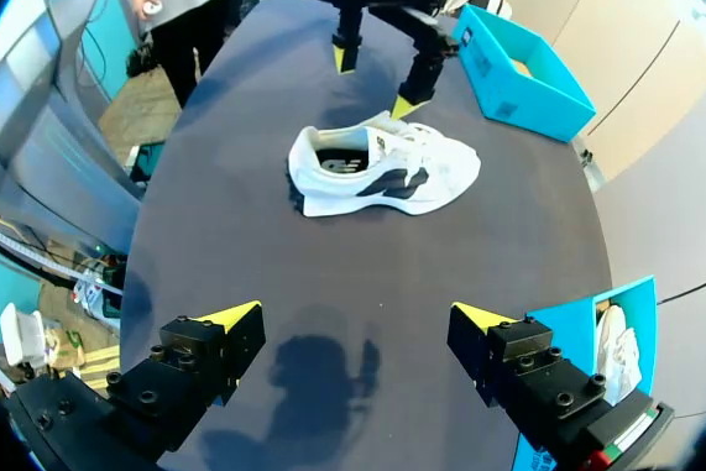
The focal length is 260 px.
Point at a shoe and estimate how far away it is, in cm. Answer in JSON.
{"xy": [382, 171], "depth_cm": 30.0}
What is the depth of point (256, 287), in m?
0.31
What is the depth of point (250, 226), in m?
0.35
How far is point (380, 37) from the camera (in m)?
0.58
